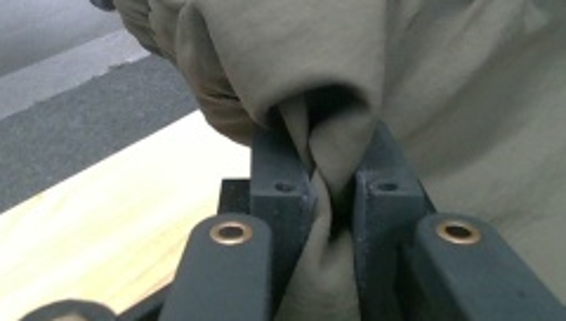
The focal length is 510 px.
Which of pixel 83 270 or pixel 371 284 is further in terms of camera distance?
pixel 83 270

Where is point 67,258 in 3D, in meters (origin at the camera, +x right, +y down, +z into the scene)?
(-0.143, 0.065, 0.339)

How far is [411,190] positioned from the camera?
0.268ft

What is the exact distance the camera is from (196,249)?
0.226 feet

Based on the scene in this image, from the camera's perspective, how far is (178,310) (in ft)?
0.191

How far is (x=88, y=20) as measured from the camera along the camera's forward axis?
1.687m

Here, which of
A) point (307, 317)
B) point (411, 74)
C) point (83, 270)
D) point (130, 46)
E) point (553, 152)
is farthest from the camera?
point (130, 46)

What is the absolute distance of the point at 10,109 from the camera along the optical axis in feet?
4.474

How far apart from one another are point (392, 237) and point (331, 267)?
0.011 meters

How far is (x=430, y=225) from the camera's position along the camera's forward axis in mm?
76

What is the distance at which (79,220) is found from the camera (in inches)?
14.17

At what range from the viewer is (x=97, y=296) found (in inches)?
12.59

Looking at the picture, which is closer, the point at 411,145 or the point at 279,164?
the point at 279,164

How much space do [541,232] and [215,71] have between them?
0.293 ft

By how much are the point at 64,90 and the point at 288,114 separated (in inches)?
58.04

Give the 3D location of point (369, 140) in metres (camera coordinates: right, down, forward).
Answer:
(0.015, -0.004, 0.090)

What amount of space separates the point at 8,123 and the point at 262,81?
1.436 metres

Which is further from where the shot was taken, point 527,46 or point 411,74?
point 527,46

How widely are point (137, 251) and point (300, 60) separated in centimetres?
28.6

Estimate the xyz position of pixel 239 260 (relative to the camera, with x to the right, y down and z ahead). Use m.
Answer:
(-0.006, 0.013, 0.067)

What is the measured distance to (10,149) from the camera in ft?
4.104

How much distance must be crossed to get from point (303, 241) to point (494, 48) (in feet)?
0.266

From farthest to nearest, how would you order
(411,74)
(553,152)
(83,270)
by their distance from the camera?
1. (83,270)
2. (553,152)
3. (411,74)
